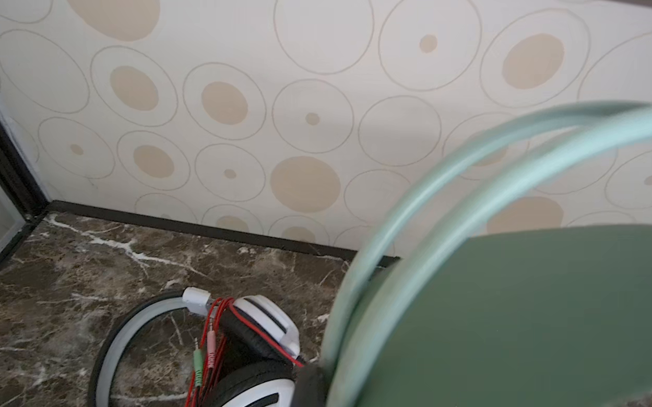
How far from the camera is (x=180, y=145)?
0.487 metres

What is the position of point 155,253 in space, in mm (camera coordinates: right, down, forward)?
(-251, 68, 524)

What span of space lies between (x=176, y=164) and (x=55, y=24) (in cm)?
20.2

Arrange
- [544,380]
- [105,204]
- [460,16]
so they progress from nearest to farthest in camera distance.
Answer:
1. [544,380]
2. [460,16]
3. [105,204]

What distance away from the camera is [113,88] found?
43.2 cm

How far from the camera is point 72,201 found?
23.07 inches

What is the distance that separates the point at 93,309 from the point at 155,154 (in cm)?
20.6

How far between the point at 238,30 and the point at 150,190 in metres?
0.301

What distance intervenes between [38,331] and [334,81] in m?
0.457

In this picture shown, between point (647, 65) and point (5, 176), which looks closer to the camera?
point (647, 65)

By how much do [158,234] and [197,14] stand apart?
318 millimetres

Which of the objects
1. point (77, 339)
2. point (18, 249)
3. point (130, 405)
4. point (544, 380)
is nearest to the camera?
point (544, 380)

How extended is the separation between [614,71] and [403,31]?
0.224 metres

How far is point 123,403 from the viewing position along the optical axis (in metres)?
0.405

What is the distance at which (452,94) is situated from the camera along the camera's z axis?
1.296 ft

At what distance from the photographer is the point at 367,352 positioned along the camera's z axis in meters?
0.072

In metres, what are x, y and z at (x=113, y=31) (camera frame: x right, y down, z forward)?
(-0.235, -0.178, 0.381)

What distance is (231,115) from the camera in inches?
17.51

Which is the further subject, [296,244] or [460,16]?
[296,244]

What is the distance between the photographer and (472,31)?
34.4 centimetres

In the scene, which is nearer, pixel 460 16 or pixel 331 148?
pixel 460 16

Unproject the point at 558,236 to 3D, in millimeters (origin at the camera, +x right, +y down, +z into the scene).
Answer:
(53, 7, 80)

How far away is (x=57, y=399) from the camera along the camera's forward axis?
15.73 inches
